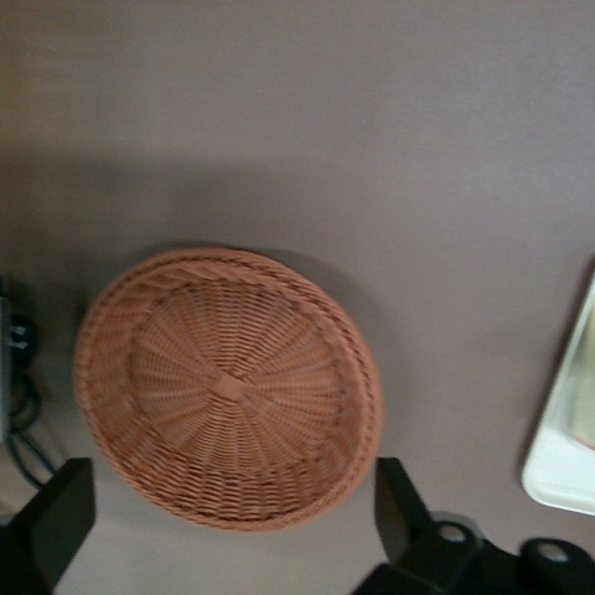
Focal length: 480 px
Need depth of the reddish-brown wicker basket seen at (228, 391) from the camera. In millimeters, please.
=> 485 mm.
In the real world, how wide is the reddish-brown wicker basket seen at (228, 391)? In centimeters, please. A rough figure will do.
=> 29 cm.
